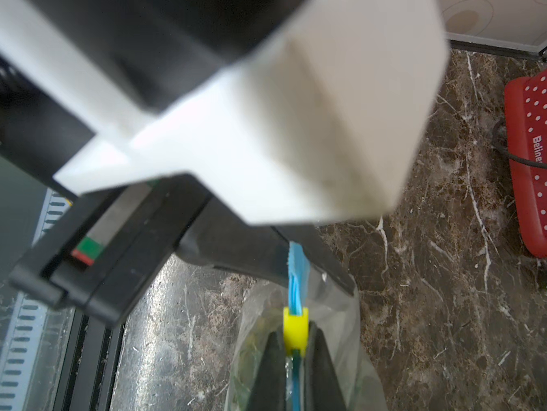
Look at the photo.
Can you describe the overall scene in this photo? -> A large white and black piece of equipment fills the upper left, above a shiny, stone-look surface. Near the bottom centre, dark gripper fingers are at a blue strip with a yellow piece on it, in front of a clear plastic bag. A red object is partly visible at the right edge.
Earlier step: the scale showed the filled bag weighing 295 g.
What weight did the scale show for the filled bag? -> The scale showed 295 g.
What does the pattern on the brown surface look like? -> It has a mottled, marble-like pattern with pale veins running through it.
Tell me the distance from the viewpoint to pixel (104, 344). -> 366mm
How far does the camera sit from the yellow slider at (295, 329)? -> 93mm
